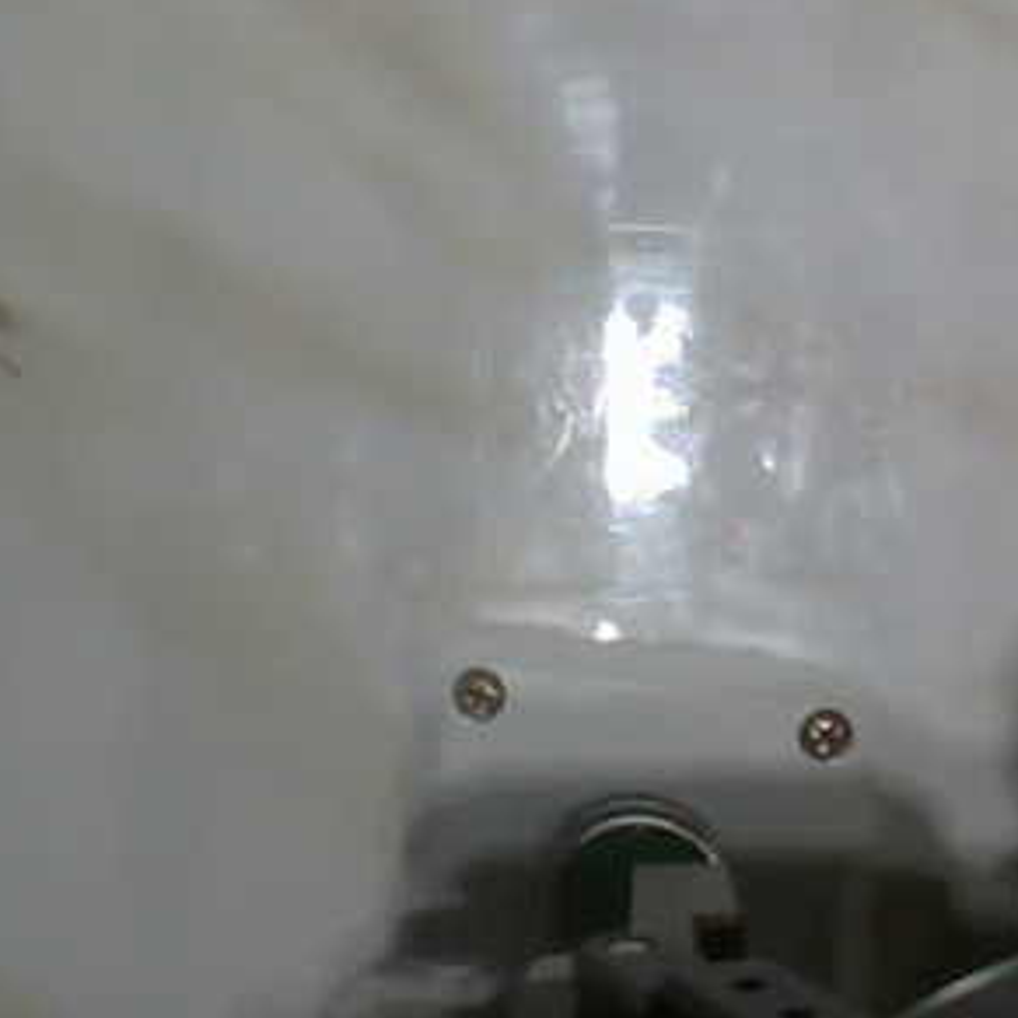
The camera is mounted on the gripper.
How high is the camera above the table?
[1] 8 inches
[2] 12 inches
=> 2
